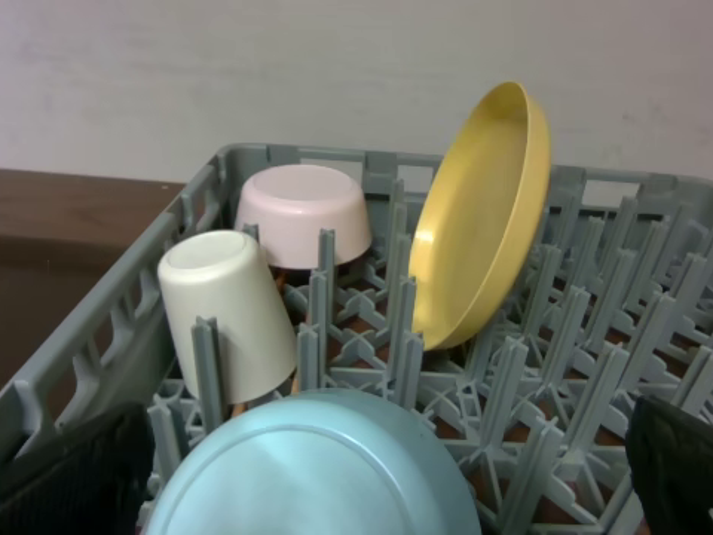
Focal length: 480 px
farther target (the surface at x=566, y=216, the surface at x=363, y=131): The surface at x=363, y=131
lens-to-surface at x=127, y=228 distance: 50.9 cm
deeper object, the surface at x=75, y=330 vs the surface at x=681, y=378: The surface at x=681, y=378
